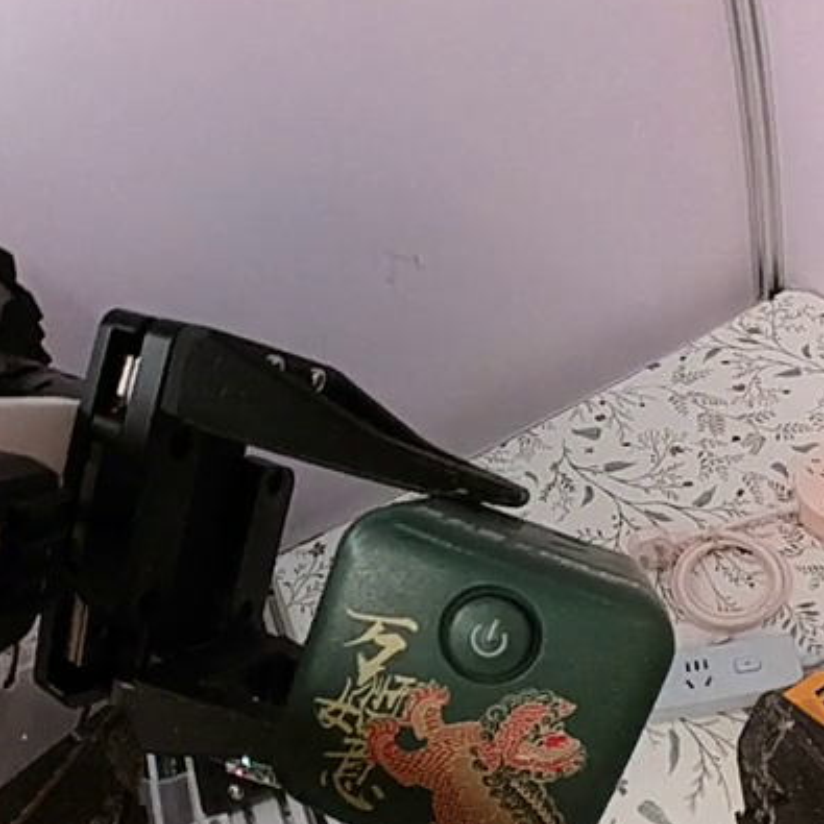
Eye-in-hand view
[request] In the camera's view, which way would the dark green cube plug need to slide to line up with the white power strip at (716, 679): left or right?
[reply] right
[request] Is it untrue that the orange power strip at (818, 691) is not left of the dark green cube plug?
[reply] no
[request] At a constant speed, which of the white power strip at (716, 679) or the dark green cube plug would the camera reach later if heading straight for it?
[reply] the white power strip
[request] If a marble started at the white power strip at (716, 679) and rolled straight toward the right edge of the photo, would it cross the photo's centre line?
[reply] no
